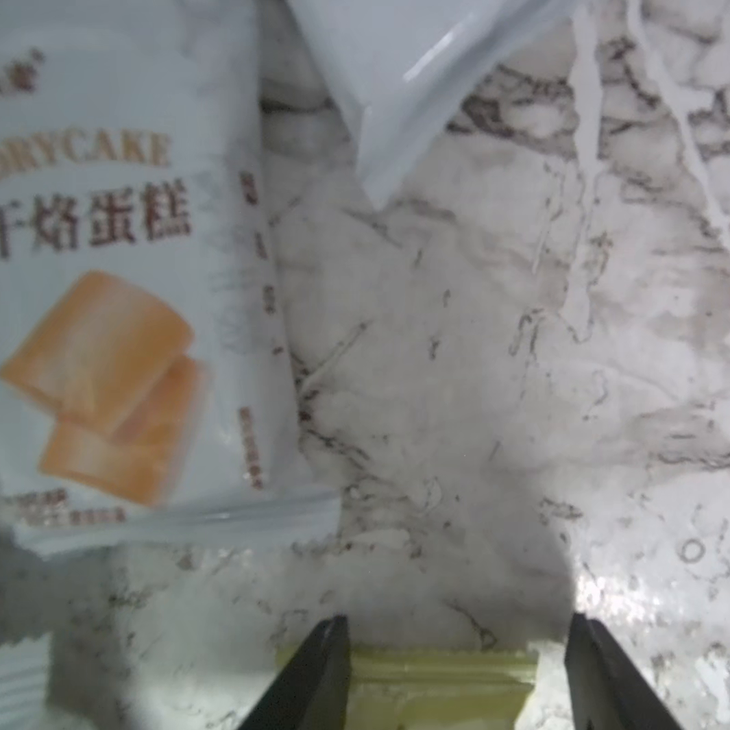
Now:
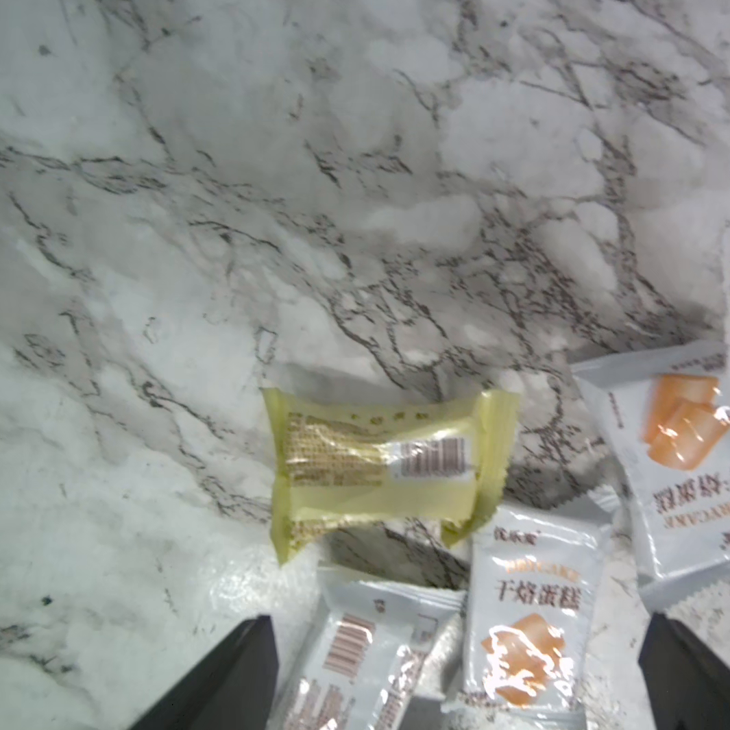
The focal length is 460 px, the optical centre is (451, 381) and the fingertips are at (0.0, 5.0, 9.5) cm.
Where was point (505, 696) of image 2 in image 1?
[109, 490]
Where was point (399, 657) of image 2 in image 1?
out of view
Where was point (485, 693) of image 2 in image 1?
[59, 491]
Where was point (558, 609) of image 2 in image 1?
[145, 245]
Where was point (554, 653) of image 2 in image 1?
[177, 360]
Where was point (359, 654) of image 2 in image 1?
out of view
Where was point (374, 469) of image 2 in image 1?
out of view
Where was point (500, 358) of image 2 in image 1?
out of view
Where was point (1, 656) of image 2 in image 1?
out of view
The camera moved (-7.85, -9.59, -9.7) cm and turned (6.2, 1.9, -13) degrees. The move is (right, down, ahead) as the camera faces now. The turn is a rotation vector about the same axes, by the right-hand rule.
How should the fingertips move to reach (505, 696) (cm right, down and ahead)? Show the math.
In image 1: (109, 490)
Lens distortion: small
With the camera's turn undone = (109, 490) rotated by (-6.2, -1.9, 13) degrees = (54, 461)
Disparity in x = 54 − 505 = -451 px
Pixels from centre = 54 − 451 = -397 px
Depth = (focal length × move right − pixels from centre × move ahead) / disparity = (460 × (-7.85) − (-397) × (-9.7)) / (-451) = (-3611 − 3850.9) / (-451) = -7461.9 / (-451) = 16.5 cm
Right of the camera ≈ 1.9 cm
Down from the camera ≈ 10.6 cm
From the fingertips = (right, down, depth) − fingertips = (1.9, 10.6, 16.5) − (0.0, 5.0, 9.5) = (1.9, 5.6, 7.0) cm
Between the fingers? no
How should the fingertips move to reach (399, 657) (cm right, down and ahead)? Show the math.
In image 1: out of view, so can't triangulate
Depth by eye ≈ 16.1 cm
Right of the camera ≈ -1.8 cm
Down from the camera ≈ 9.1 cm
From the fingertips = (right, down, depth) − fingertips = (-1.8, 9.1, 16.1) − (0.0, 5.0, 9.5) = (-1.8, 4.1, 6.6) cm
Between the fingers? no
